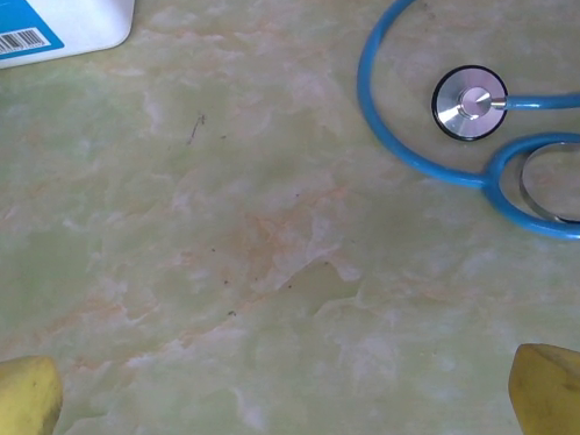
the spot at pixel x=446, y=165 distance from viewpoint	11.1 in
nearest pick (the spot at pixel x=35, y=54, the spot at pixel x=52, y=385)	the spot at pixel x=52, y=385
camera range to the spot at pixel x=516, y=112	11.3 in
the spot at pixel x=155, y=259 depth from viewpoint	11.3 in
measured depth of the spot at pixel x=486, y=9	12.6 in
